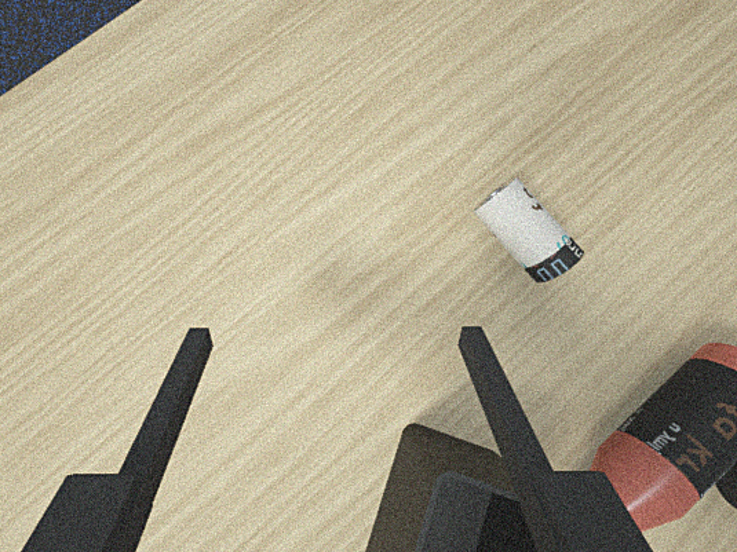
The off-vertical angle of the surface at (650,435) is 25°.
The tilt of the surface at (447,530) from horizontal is 0°.
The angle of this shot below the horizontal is 82°.
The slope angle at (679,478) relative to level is 12°.
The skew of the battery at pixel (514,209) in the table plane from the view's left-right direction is 50°.
